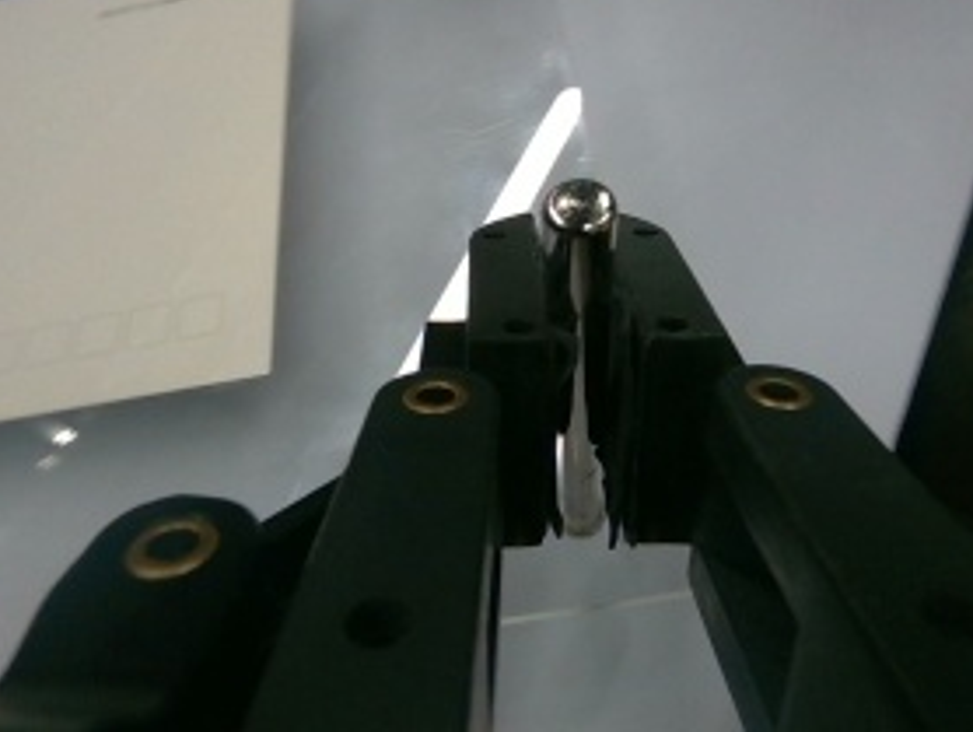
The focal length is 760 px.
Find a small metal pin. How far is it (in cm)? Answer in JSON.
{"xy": [579, 211], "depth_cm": 10.1}
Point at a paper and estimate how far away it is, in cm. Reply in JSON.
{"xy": [26, 141], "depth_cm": 21.7}
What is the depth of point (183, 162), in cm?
20.1
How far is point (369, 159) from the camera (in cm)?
19.1
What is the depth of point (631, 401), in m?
0.087
